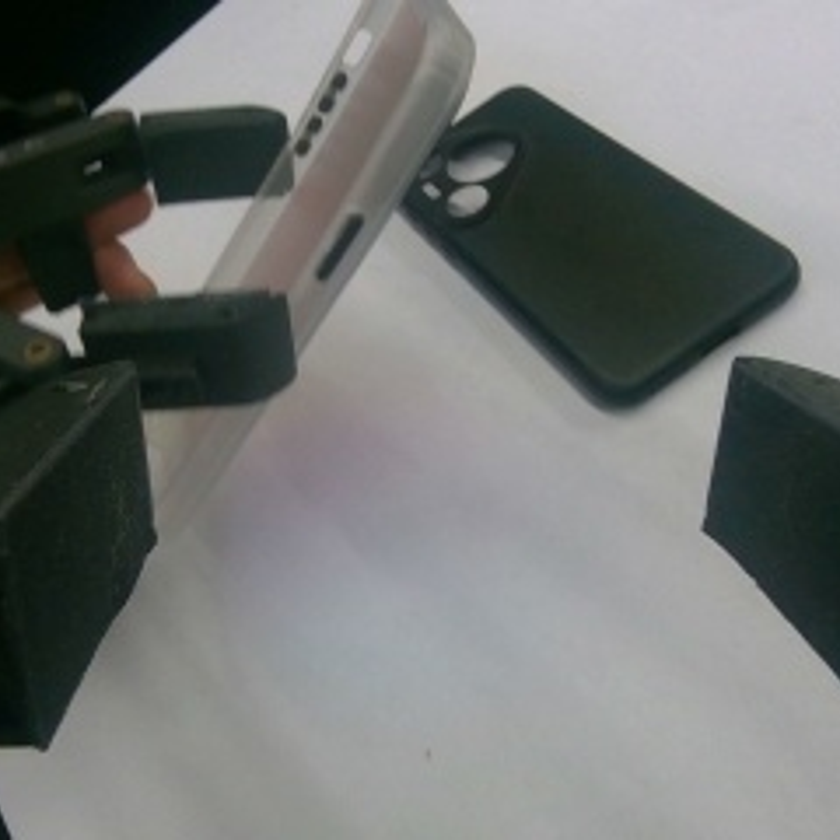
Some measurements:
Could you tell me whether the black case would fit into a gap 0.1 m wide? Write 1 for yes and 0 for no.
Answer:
1
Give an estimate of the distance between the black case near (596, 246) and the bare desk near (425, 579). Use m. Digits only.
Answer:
0.131
